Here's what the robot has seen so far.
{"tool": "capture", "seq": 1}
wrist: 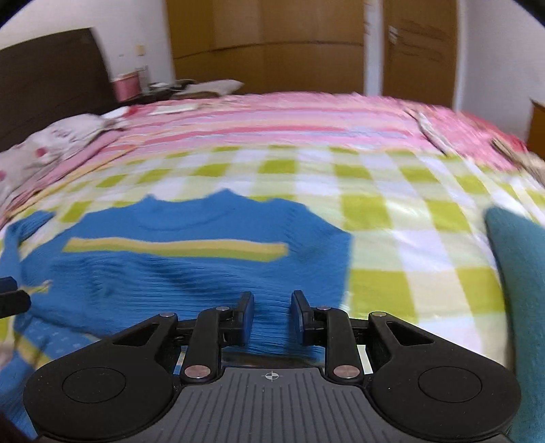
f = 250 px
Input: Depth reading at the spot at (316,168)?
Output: roughly 37.6 cm
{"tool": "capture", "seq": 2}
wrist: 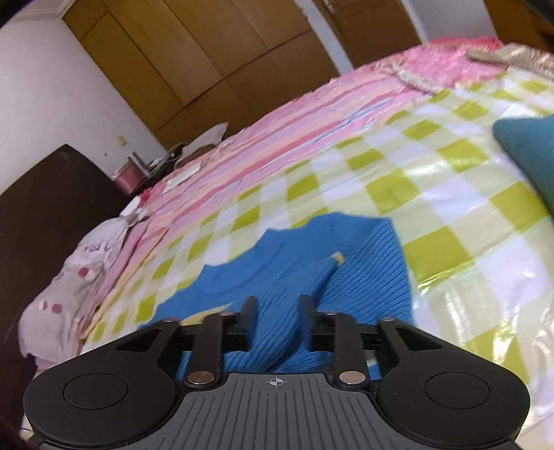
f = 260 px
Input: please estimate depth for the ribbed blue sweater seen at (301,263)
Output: roughly 27.9 cm
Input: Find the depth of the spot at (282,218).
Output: roughly 37.9 cm
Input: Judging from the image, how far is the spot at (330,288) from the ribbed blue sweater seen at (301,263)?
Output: roughly 5.5 cm
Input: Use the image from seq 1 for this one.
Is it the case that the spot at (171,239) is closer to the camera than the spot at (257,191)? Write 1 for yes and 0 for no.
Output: 1
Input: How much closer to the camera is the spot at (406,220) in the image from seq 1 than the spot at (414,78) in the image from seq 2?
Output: 24.2 cm
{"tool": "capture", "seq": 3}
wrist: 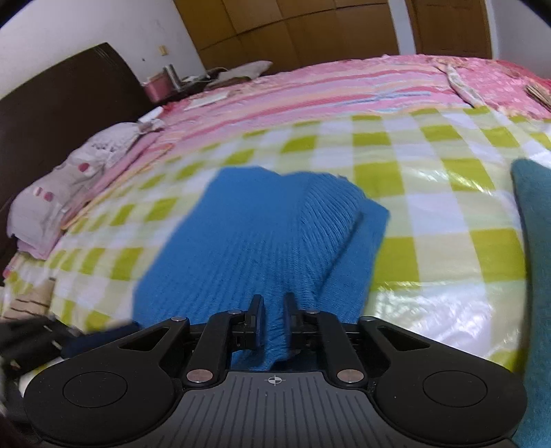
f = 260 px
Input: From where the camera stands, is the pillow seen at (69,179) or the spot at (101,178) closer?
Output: the pillow seen at (69,179)
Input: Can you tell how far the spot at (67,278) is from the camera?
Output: roughly 36.9 cm
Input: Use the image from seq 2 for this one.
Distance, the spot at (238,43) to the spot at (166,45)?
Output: roughly 61.8 cm
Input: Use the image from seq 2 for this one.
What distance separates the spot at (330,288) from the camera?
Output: roughly 23.3 cm
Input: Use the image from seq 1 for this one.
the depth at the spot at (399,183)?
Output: roughly 33.1 cm
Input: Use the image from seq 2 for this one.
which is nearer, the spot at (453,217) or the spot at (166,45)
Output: the spot at (453,217)
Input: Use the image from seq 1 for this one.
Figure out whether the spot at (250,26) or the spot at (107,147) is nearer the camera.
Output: the spot at (107,147)
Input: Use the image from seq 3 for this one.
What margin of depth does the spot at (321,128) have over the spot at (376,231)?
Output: roughly 20.7 cm
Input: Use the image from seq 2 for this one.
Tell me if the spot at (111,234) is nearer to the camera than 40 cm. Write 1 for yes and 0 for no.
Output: 0
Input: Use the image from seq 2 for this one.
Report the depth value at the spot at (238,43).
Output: roughly 162.5 cm
